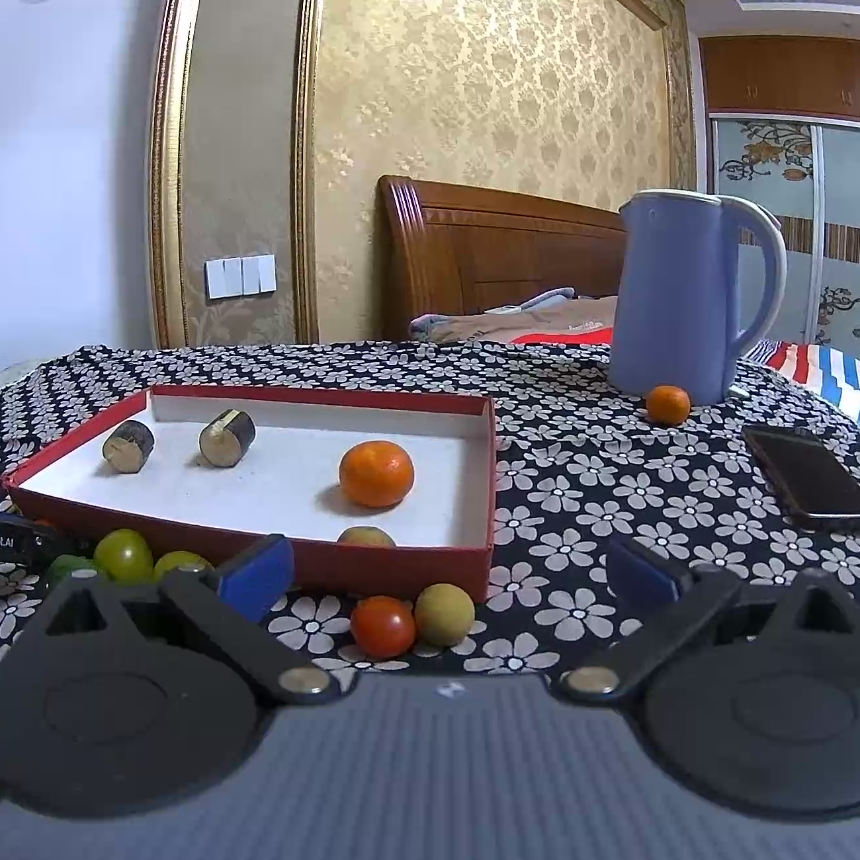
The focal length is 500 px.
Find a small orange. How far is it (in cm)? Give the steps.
Location: (377, 475)
Edges: (339, 473), (413, 473)
Size in the image = 413 - 339 = 74 px
Physical size ~ 4.5 cm
Depth = focal length * physical size / size in the image = 500 * 4.5 / 74 = 30.4 cm
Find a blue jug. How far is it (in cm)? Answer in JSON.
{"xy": [679, 333], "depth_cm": 48.3}
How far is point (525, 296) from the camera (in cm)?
162.3
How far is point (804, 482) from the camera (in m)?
0.29
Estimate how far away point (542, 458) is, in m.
0.36
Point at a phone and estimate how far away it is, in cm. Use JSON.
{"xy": [807, 475], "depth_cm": 30.4}
